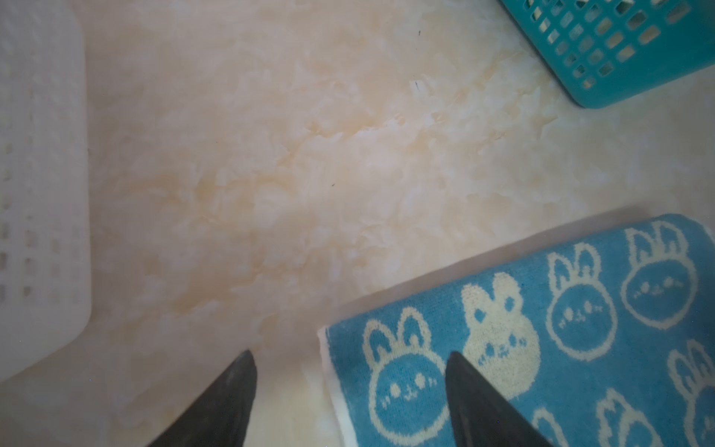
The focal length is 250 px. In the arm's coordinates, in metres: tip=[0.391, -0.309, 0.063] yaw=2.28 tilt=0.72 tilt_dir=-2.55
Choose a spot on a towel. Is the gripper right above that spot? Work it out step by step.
Towel: at (561, 329)
Where the gripper would land: (336, 340)
Gap right in the picture ≈ 0.144 m
Gap up in the picture ≈ 0.003 m
Picture right, in the arm's axes = (cos(yaw), sin(yaw)) = (cos(2.28), sin(2.28)) = (-0.651, 0.759)
Picture up, in the arm's axes = (-sin(yaw), cos(yaw)) = (-0.759, -0.651)
Move = gap right × picture right + gap up × picture up = 0.144 × (-0.651, 0.759) + 0.003 × (-0.759, -0.651) = (-0.096, 0.107) m
New position = tip + move = (0.391, -0.309) + (-0.096, 0.107) = (0.295, -0.202) m
Length of the move = √((-0.096)² + 0.107²) = 0.144 m
Lined up (within 0.02 m)? 0.144 ≥ 0.02, so no
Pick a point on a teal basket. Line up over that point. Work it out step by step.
Teal basket: at (619, 50)
Where the gripper would land: (336, 340)
Gap right in the picture ≈ 0.174 m
Gap up in the picture ≈ 0.162 m
Picture right, in the arm's axes = (cos(yaw), sin(yaw)) = (cos(2.28), sin(2.28)) = (-0.651, 0.759)
Picture up, in the arm's axes = (-sin(yaw), cos(yaw)) = (-0.759, -0.651)
Move = gap right × picture right + gap up × picture up = 0.174 × (-0.651, 0.759) + 0.162 × (-0.759, -0.651) = (-0.236, 0.027) m
New position = tip + move = (0.391, -0.309) + (-0.236, 0.027) = (0.155, -0.282) m
Length of the move = √((-0.236)² + 0.027²) = 0.238 m
Lined up already (within 0.02 m)? 0.238 ≥ 0.02, so no
